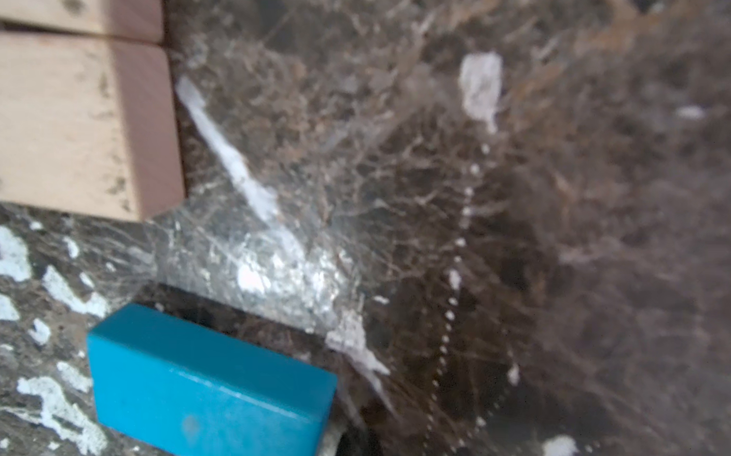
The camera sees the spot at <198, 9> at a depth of 68 mm.
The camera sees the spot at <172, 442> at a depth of 85 mm.
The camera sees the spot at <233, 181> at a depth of 77 mm.
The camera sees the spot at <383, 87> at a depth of 66 mm.
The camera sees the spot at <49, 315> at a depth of 102 mm.
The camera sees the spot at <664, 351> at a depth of 71 mm.
